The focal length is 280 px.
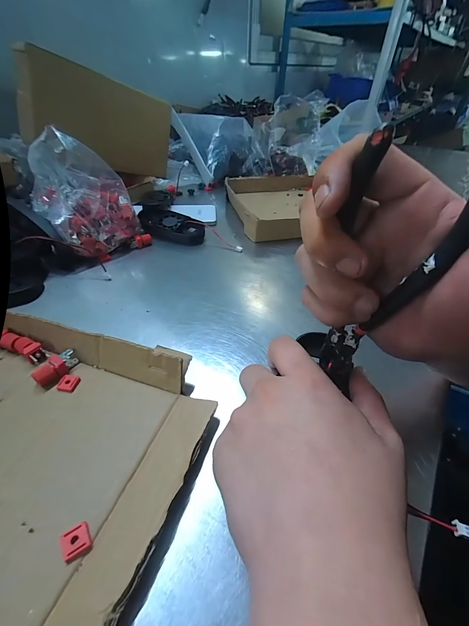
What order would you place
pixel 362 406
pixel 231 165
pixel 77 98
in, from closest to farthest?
pixel 362 406
pixel 77 98
pixel 231 165

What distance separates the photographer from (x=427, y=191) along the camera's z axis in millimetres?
127

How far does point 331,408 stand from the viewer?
5.63 inches

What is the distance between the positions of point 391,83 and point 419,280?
1668mm

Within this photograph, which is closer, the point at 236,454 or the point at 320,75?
the point at 236,454

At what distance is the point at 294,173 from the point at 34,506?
0.66m

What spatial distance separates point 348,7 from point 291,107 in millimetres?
456

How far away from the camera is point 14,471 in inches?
7.07

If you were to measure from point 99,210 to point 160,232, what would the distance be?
0.286 ft

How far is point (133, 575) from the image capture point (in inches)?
5.41

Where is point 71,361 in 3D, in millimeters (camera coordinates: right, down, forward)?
(-142, 43, 248)

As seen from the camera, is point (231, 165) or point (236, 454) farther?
point (231, 165)

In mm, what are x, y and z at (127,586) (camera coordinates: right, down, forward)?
(-51, 130, 134)

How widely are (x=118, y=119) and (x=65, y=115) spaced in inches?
3.83

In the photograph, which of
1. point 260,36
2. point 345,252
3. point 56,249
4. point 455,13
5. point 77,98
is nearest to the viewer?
point 345,252

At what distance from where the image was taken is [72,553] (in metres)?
0.15

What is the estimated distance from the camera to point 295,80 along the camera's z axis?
1.32m

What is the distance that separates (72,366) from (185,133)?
0.61 m

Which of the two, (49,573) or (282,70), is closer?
(49,573)

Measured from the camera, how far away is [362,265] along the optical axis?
5.18 inches

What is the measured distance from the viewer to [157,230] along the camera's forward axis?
43.2 centimetres

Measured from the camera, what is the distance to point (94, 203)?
1.248ft

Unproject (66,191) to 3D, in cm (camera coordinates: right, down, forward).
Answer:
(-21.2, -15.3, 35.7)
